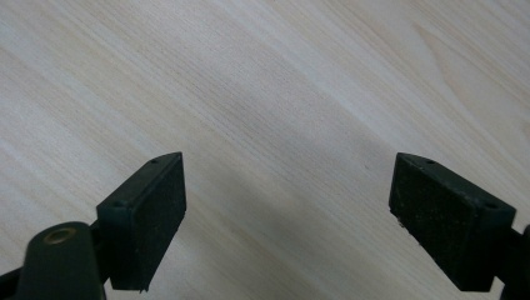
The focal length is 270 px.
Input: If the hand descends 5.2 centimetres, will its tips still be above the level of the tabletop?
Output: nope
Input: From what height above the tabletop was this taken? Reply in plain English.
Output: The lens's height over the tabletop is 13.9 centimetres.
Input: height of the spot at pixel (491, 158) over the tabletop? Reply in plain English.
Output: The spot at pixel (491, 158) is 0.0 centimetres above the tabletop.
